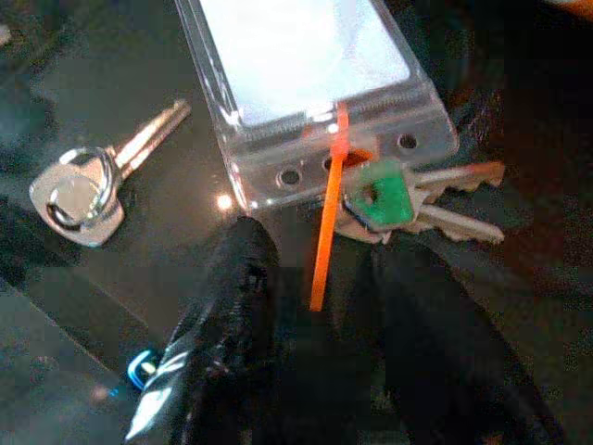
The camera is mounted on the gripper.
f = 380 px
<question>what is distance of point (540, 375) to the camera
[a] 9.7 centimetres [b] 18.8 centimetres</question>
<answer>a</answer>
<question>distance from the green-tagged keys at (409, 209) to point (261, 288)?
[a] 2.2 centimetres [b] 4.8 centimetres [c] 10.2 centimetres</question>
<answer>b</answer>
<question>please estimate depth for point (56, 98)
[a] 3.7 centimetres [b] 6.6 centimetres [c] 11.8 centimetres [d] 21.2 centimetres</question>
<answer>c</answer>
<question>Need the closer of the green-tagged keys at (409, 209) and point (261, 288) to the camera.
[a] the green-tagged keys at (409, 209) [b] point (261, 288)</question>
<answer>b</answer>
